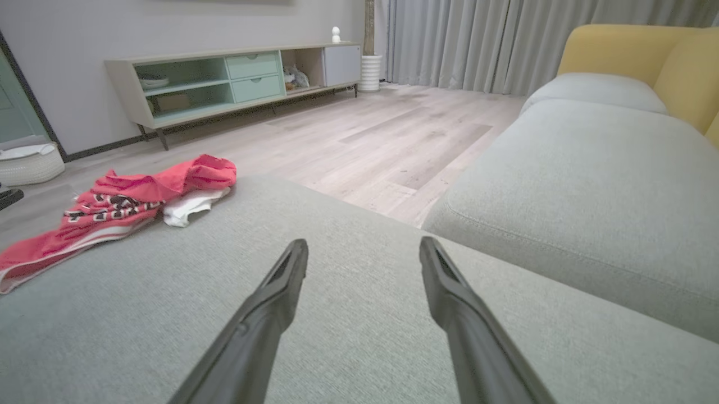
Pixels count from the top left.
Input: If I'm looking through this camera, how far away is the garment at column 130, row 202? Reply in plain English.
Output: I'd estimate 0.356 m.
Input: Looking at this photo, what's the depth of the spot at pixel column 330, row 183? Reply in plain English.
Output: It's about 1.293 m away.
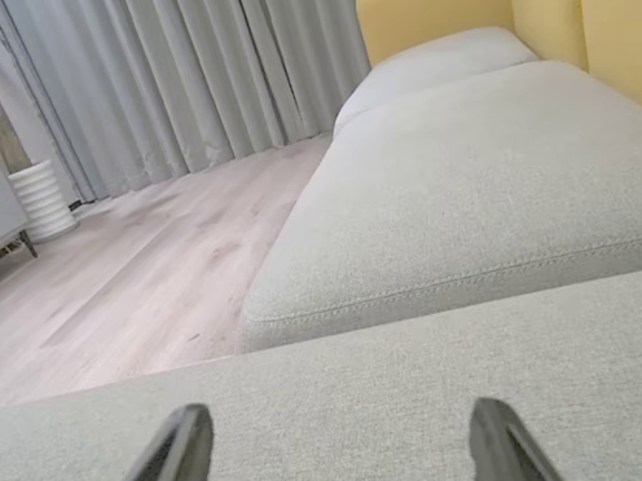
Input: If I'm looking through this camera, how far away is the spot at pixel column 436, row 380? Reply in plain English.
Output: I'd estimate 0.359 m.
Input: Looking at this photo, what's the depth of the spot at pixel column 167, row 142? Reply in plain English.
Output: It's about 4.081 m away.
